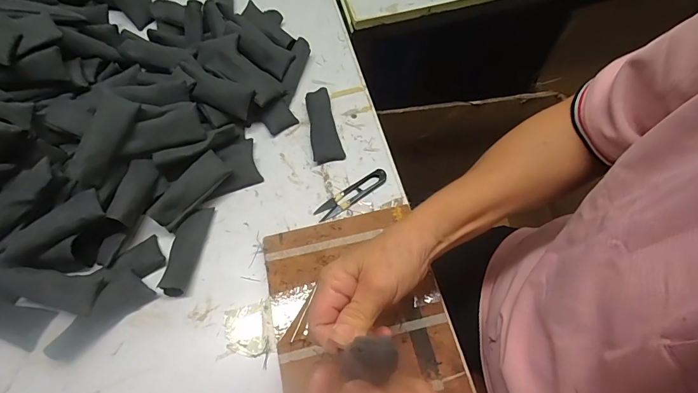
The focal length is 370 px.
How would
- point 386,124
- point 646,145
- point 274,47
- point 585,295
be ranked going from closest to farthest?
point 646,145 → point 585,295 → point 274,47 → point 386,124

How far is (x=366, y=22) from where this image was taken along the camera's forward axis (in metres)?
0.60

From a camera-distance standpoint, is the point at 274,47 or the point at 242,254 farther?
the point at 274,47

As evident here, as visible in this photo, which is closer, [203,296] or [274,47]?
[203,296]

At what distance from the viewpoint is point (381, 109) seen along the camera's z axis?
849 millimetres

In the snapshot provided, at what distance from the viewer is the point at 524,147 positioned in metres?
0.32

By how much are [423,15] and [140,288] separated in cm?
57.6

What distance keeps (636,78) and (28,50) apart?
637 mm

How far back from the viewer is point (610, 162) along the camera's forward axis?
287mm

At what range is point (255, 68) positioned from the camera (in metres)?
0.52

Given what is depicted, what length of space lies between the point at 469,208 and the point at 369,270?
0.10 meters

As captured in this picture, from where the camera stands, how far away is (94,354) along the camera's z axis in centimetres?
39.6

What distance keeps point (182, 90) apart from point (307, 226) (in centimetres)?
22.6

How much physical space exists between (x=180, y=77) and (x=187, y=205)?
165mm

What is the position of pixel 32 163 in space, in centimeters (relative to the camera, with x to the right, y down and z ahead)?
(-36.2, -3.8, 42.5)

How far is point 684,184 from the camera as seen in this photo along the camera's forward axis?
21.4cm

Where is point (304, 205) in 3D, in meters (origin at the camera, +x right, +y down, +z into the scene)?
(-0.056, 0.011, 0.463)

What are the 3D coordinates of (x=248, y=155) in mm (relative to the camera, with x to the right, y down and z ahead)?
(-133, -54, 491)

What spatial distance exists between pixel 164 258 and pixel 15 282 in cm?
14.3

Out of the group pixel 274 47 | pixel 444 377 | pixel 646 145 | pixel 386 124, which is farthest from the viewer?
pixel 386 124

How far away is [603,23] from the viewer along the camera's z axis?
799 mm

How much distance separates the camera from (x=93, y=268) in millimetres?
439

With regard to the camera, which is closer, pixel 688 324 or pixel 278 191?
pixel 688 324
